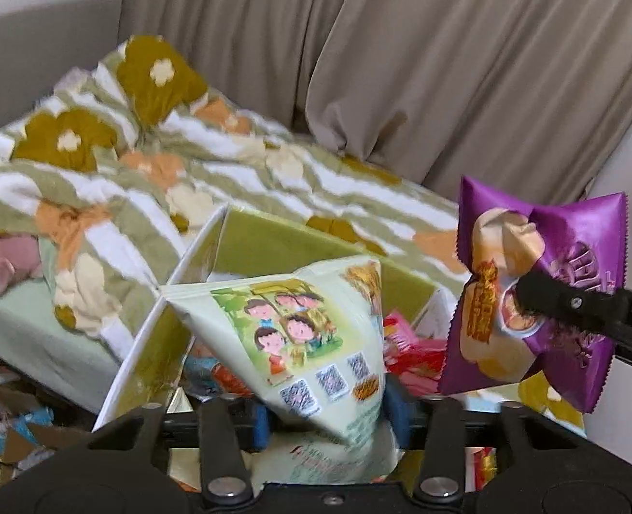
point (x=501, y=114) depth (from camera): 120 cm.
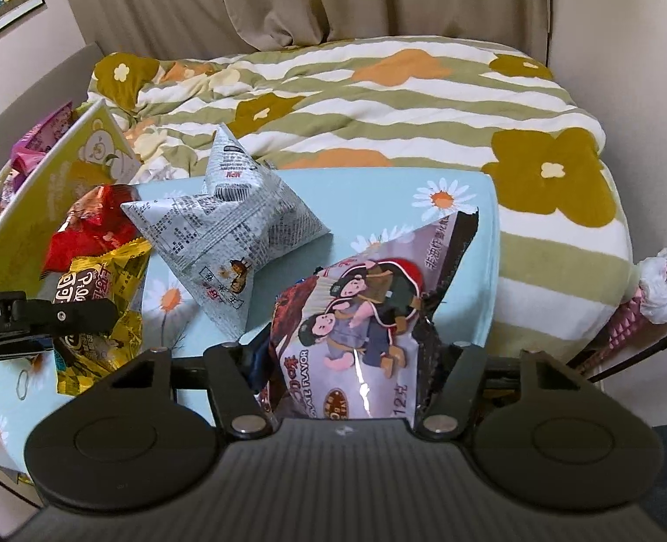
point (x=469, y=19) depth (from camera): 89 cm.
